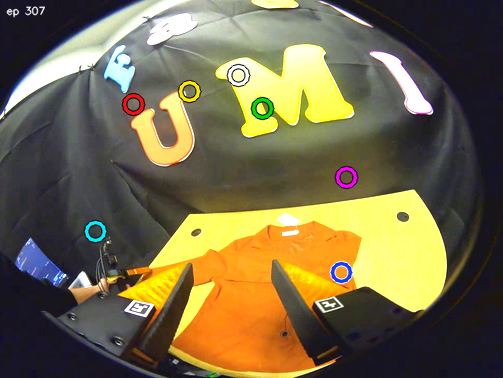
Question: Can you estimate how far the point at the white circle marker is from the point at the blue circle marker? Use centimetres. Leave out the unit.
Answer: 44.0

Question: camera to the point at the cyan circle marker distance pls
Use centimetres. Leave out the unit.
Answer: 65.6

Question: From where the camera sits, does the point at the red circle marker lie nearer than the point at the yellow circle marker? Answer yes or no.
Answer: No.

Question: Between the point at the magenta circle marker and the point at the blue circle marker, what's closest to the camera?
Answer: point at the blue circle marker

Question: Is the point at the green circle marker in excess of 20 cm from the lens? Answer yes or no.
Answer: Yes.

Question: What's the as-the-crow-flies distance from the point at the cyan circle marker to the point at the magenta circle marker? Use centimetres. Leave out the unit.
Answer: 122.7

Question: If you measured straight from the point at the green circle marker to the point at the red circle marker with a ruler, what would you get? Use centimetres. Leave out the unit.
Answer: 39.3

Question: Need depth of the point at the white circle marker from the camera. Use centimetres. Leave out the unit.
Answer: 26.2

